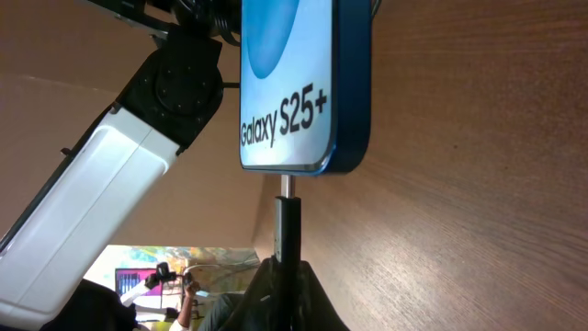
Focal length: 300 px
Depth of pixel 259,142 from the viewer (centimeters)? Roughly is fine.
Looks like 9 cm.
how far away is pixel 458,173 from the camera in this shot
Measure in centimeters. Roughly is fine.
It's roughly 31 cm from the lens.
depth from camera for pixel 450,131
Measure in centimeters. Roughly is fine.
Around 32 cm.
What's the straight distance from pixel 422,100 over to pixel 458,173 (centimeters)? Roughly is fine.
They're about 10 cm apart.
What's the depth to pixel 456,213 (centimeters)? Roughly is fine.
Maybe 31 cm.
